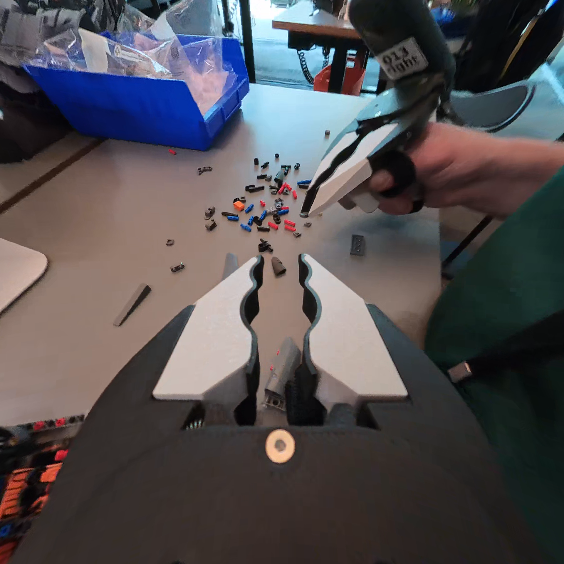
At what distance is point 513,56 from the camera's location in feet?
4.447

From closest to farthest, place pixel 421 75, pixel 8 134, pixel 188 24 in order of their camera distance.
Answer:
pixel 421 75, pixel 8 134, pixel 188 24

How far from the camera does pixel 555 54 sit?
2.500 m

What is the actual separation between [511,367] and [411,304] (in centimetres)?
11.2

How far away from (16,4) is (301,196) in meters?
0.506

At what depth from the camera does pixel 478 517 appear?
41mm

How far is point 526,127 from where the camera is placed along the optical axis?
6.314ft

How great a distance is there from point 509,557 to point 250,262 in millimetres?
114

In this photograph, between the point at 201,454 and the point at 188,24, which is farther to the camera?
the point at 188,24

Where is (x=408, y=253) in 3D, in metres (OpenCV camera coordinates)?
(0.154, -0.035, 0.289)

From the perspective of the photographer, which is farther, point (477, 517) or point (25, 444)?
point (25, 444)

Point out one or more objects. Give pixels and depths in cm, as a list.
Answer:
- dark grey wedge [132,303]: 24.7 cm
- blue bin [137,100]: 36.3 cm
- grey bench [91,213]: 33.1 cm

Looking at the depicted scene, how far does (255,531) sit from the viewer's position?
0.039 metres

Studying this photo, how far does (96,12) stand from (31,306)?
575 mm

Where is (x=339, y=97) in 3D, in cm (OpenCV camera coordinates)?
(12.9, -41.8, 53.6)

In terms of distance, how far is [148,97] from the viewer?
0.355 metres

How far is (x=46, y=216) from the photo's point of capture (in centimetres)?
32.8

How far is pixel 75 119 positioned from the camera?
0.422 m
